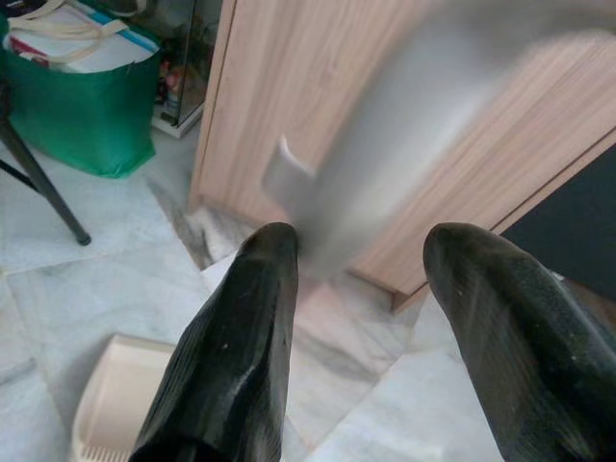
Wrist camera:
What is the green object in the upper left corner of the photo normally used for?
It is a bag, which is normally used for holding and carrying items.
In this picture, how far from the camera is the surface at (29,48)?
71.9 cm.
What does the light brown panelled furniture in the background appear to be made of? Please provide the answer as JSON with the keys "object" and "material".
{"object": "light brown panelled furniture", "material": "wood or wood-effect board"}
How do the spot at (385,155) and the surface at (359,303) compare, which is closer to the camera?
The spot at (385,155).
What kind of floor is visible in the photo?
The floor is covered with pale, marble-like tiles with grey veining.
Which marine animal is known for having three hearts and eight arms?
The octopus.
Next: depth of the surface at (138,204) minus depth of the surface at (435,67).
81.1 cm.
